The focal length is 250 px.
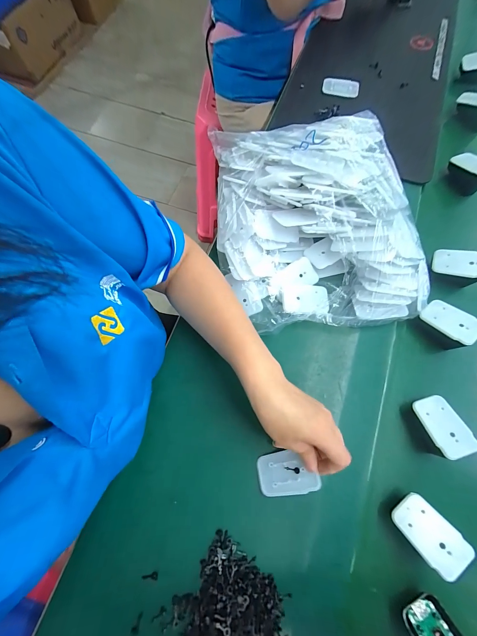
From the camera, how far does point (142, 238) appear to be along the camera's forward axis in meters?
0.25

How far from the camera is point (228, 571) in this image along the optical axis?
24.8 centimetres

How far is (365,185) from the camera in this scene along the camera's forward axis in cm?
33.9

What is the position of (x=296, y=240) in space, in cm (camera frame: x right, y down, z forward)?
(8.6, -11.2, 38.0)

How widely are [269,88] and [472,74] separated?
430 mm

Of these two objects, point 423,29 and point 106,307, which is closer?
point 106,307

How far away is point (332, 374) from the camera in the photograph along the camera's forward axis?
33.0 cm

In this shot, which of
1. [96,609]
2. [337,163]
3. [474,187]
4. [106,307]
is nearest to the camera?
[106,307]

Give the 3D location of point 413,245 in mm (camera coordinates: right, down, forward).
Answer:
(237, -96, 343)

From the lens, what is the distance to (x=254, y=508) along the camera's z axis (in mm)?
278

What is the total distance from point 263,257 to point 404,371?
10.17 inches

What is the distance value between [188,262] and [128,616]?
379 mm

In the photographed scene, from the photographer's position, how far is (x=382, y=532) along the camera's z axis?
0.27 metres

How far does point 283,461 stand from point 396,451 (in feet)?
0.51

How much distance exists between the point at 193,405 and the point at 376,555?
0.898ft

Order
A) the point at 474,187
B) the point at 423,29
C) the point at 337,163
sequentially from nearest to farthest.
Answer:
1. the point at 337,163
2. the point at 474,187
3. the point at 423,29

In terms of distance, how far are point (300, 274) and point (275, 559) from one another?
0.35 metres

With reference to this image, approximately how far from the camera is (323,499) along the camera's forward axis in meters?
0.28

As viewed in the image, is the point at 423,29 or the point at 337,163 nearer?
the point at 337,163

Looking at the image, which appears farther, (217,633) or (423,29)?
(423,29)

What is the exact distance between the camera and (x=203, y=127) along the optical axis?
87.4 centimetres

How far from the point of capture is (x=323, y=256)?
0.37 metres

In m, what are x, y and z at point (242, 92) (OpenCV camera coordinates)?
(0.013, -0.573, 0.697)
